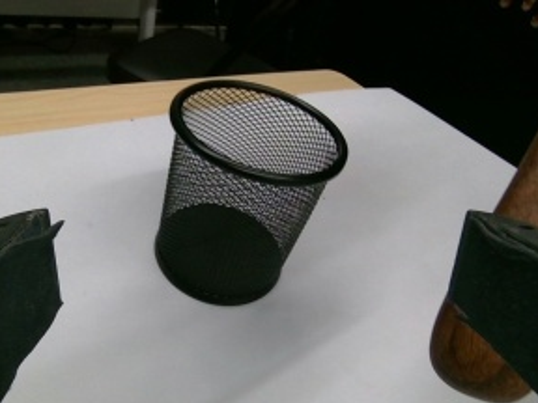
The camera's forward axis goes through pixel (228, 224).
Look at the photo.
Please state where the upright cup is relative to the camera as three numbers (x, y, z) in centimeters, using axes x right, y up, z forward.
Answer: (0.7, 1.2, 18.2)
